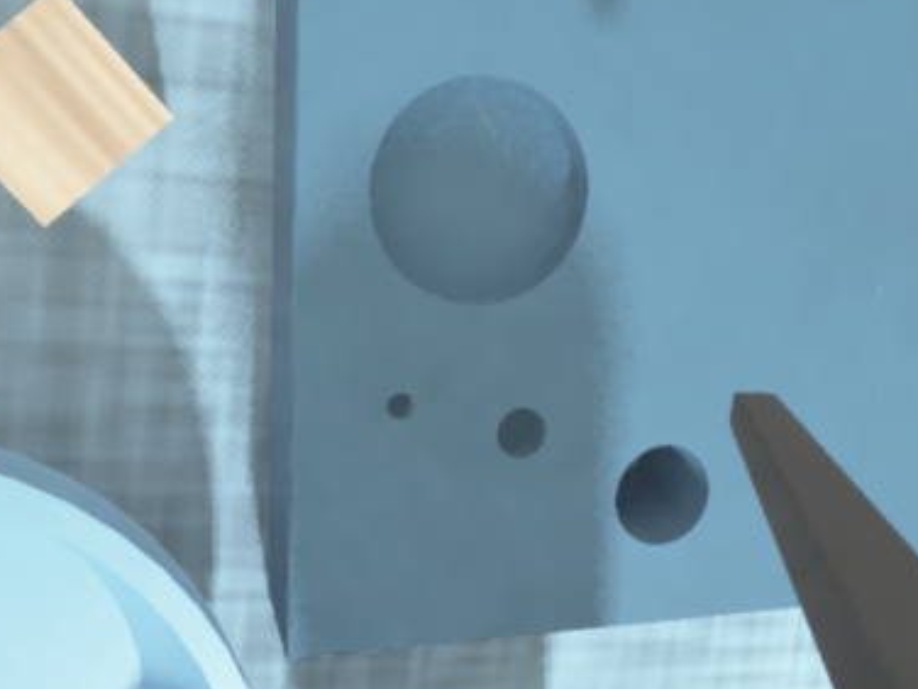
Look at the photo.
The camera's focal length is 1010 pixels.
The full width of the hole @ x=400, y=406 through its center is 0.5 cm.
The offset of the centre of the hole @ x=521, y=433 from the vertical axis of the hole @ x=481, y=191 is 4.6 cm.
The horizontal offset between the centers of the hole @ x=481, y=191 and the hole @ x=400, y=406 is 4.1 cm.
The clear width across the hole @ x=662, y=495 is 2.0 cm.
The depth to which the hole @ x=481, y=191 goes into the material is 0.7 cm.
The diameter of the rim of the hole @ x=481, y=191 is 4.1 cm.
